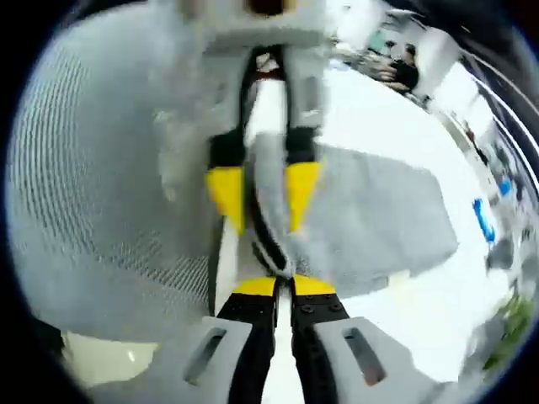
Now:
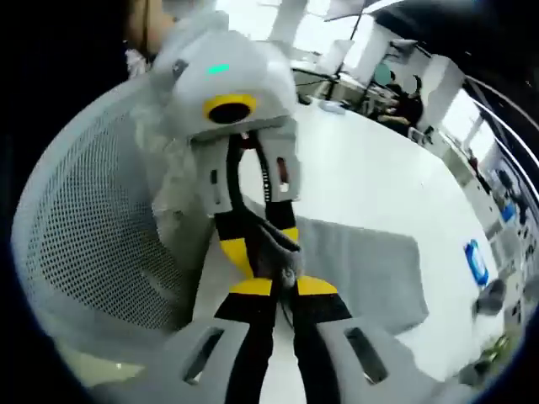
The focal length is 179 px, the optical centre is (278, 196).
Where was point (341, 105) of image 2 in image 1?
[344, 62]
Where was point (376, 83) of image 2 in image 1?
[373, 50]
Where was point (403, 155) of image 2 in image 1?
[407, 111]
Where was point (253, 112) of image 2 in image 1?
moved
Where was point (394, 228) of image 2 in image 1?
[412, 165]
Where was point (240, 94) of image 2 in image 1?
out of view
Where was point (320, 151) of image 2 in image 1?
[332, 94]
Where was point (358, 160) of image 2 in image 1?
[368, 106]
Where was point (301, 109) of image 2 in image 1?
hidden
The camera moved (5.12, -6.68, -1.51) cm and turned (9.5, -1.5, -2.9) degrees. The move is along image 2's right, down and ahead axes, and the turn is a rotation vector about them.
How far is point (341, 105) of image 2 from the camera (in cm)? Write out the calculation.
Same point in image 1: (344, 62)
Lens distortion: too large to triangulate
Depth by eye ≈ 65.6 cm
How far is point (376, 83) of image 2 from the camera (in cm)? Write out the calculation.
Same point in image 1: (373, 50)
Lens distortion: too large to triangulate
Depth by eye ≈ 143.3 cm
